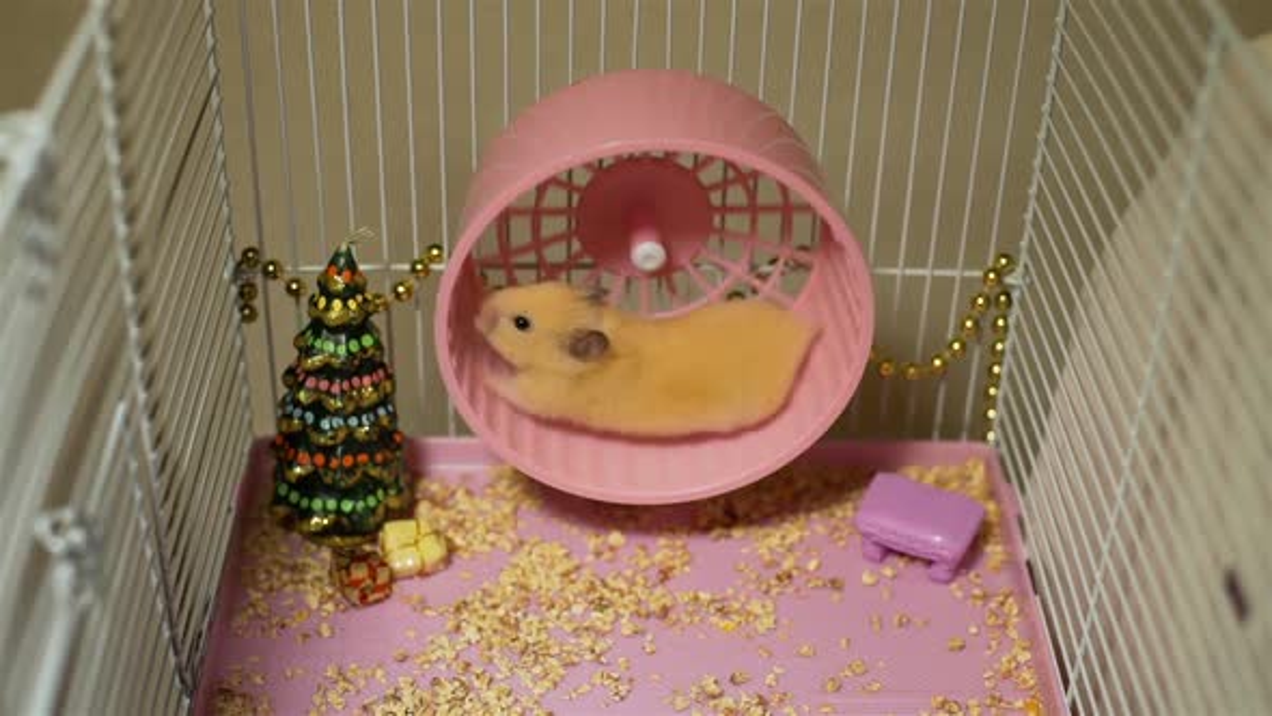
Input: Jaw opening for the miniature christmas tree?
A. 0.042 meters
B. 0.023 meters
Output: A. 0.042 meters
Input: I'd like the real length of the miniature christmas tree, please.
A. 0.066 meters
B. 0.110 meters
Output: B. 0.110 meters
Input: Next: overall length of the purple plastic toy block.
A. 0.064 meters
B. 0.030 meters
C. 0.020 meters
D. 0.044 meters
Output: D. 0.044 meters
